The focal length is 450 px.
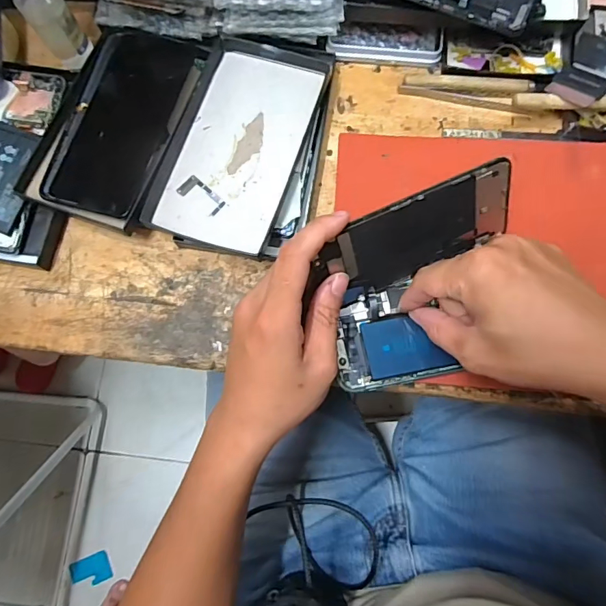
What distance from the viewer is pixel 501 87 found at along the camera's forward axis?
0.38m

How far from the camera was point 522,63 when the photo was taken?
0.39 metres

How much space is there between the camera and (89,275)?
36.5cm

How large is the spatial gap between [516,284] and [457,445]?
1.017ft

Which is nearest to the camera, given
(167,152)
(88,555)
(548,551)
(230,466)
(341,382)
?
(230,466)

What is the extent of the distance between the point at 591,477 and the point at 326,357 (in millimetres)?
358

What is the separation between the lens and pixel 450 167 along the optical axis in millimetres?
368

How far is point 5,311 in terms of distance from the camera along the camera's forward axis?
36.0cm

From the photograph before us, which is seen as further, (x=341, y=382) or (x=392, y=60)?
(x=392, y=60)

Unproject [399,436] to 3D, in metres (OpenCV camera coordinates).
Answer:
(0.122, 0.168, 0.571)

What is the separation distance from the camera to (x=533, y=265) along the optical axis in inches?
9.83

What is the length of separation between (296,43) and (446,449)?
435 mm

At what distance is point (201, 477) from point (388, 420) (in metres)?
0.37

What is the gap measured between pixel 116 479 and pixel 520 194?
98.1 centimetres

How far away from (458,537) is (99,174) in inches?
19.37

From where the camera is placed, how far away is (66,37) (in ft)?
1.23

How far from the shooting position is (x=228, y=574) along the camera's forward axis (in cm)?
32.1

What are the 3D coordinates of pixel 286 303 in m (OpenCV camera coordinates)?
(-0.010, 0.000, 0.270)

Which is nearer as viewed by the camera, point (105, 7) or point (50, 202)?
point (50, 202)

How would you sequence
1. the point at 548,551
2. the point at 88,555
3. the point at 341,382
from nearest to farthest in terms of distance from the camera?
1. the point at 341,382
2. the point at 548,551
3. the point at 88,555

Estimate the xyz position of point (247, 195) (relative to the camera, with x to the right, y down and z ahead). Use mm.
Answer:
(-44, -85, 356)

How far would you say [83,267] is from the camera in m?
0.37

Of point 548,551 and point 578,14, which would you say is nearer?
point 578,14
